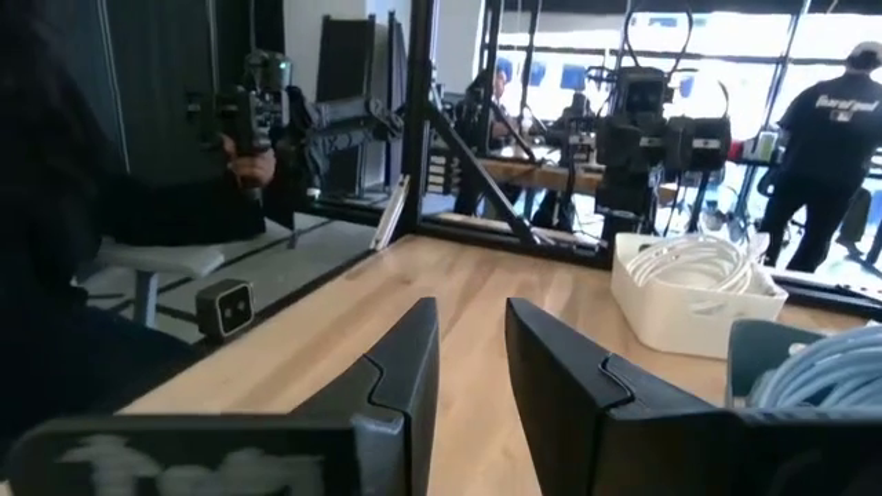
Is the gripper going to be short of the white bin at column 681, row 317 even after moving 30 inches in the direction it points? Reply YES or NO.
NO

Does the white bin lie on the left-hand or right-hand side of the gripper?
right

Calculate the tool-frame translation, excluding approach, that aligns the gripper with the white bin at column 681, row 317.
right: 9.6 inches, down: 7.1 inches

